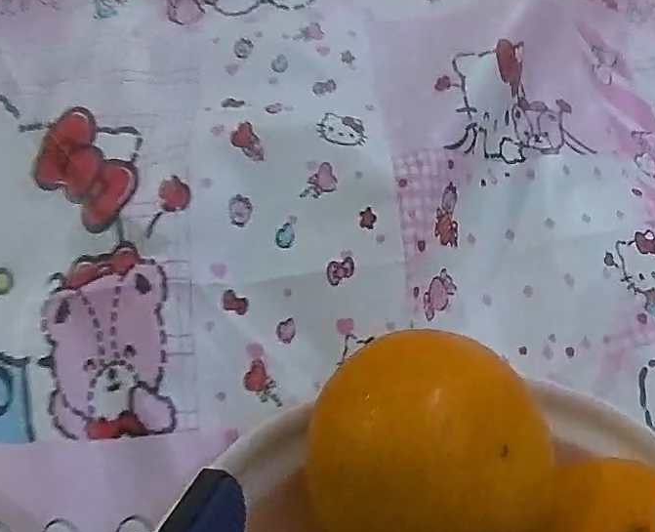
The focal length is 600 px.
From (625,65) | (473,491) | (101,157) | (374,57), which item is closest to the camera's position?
(473,491)

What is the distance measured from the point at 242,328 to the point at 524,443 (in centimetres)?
9.5

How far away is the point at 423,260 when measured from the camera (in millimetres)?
197

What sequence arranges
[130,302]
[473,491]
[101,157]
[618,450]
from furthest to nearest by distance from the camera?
[101,157] → [130,302] → [618,450] → [473,491]

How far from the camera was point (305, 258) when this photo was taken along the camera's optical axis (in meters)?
0.194

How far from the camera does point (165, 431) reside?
6.72 inches

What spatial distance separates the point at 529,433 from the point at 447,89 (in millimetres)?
138

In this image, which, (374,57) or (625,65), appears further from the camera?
(625,65)

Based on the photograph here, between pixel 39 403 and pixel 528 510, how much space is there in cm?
14.3

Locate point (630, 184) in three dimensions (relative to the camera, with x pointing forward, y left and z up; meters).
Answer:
(0.224, -0.123, 0.036)

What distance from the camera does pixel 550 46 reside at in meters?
0.250

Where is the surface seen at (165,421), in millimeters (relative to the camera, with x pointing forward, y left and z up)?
(172, 50, -45)

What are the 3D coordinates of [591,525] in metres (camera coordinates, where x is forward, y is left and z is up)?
(0.129, -0.064, -0.065)

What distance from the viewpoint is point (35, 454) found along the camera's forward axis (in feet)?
0.526

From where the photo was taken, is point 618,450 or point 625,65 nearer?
point 618,450

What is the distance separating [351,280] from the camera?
0.626 ft

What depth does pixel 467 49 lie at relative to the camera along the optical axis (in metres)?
0.228

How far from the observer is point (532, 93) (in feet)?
0.789

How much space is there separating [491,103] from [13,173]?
0.603ft

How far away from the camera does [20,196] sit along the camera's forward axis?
200 mm

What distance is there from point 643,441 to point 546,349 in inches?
1.81

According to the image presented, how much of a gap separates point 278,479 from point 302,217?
0.085 meters

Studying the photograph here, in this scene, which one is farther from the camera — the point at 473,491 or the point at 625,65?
the point at 625,65
